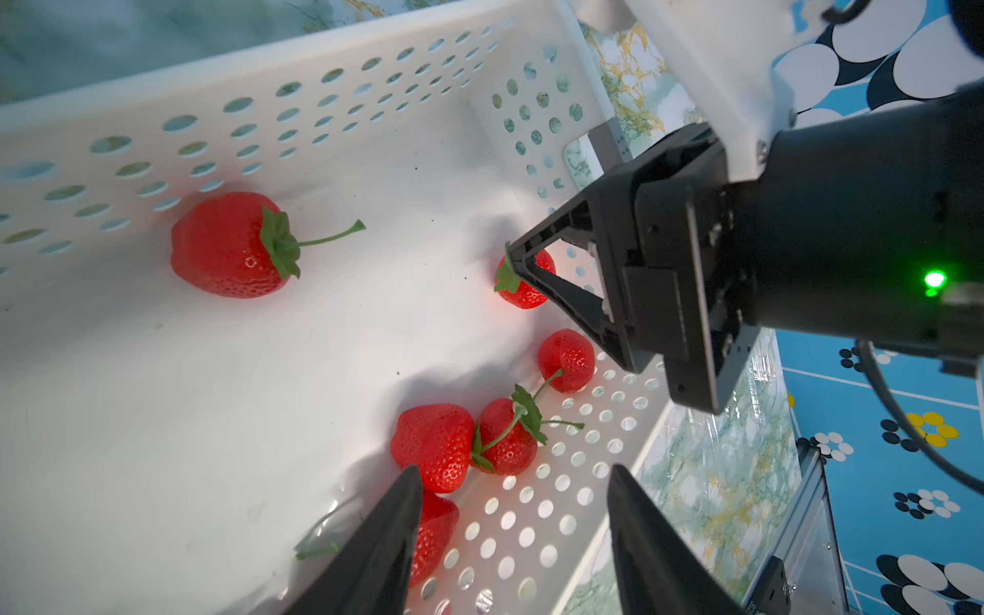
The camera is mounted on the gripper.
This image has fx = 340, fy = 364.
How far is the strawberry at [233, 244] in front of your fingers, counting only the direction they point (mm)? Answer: 62
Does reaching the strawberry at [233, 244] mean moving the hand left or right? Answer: left
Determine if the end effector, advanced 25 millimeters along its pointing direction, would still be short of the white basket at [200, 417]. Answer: yes
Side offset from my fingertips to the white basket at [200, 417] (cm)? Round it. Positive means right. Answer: -13
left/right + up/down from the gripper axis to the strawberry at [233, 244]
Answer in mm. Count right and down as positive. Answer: -104, -44
